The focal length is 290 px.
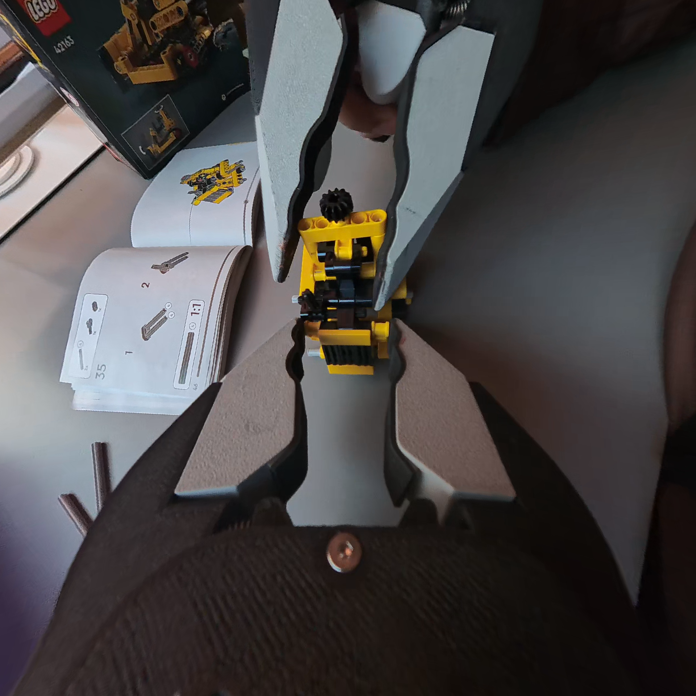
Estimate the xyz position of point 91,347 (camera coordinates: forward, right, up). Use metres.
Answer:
(0.183, -0.160, 0.000)

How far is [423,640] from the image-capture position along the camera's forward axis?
1.60 inches

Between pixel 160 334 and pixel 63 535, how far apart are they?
0.387 ft

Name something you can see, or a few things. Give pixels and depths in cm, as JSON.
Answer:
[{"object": "grey table", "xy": [527, 301], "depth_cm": 16.6}, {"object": "black gear", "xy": [336, 203], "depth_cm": 12.1}]

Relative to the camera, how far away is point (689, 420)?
0.400 feet

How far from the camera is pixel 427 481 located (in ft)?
0.22

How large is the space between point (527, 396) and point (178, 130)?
1.121ft

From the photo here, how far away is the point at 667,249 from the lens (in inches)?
6.45

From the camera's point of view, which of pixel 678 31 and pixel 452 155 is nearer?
pixel 452 155

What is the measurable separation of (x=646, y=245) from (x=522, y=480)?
0.616ft

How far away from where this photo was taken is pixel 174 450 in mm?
71

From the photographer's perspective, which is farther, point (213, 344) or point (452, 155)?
point (213, 344)

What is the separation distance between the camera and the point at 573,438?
5.42 inches

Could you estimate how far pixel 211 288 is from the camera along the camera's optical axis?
0.18 meters

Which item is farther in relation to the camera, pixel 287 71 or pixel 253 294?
pixel 253 294

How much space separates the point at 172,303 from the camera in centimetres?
18.1

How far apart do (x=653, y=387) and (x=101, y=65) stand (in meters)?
0.38

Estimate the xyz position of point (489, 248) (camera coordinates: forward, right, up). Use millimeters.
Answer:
(182, 88, 62)
